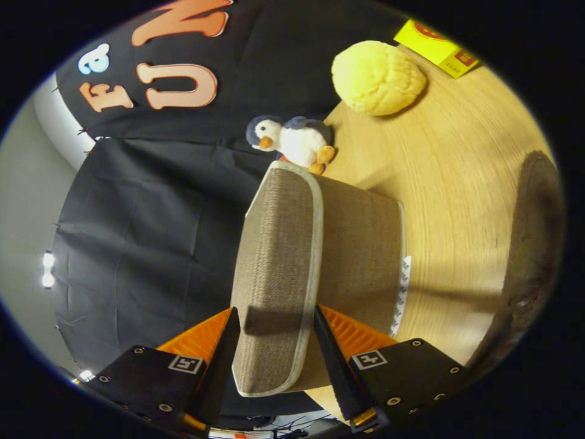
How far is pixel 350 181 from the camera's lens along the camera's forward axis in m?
0.385

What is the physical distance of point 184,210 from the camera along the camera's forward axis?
2.933ft

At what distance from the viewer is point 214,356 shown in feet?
0.237

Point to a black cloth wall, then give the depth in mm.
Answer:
(146, 243), 802 mm

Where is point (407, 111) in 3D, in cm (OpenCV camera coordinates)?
(18.8, -19.7, 23.3)

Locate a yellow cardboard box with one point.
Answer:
[436,49]

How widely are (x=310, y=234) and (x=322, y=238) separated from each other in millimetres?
12

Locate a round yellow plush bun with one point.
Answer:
[377,78]

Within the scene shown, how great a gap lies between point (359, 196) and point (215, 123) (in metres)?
0.846

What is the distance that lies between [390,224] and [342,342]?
0.177 metres

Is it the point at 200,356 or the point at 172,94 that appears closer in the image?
the point at 200,356

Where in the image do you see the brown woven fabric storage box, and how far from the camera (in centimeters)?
(363, 249), 19.6 centimeters

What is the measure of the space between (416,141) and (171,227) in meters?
1.014

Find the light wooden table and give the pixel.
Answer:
(457, 201)

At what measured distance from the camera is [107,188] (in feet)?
2.585

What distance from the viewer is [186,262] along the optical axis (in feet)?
2.755

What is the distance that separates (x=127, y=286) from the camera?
2.306 ft

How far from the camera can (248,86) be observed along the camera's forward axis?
0.521 meters

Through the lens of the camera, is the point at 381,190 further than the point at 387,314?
Yes

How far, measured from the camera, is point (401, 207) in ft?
0.800

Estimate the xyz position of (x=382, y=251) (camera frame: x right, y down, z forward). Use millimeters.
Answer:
(102, 40, 206)
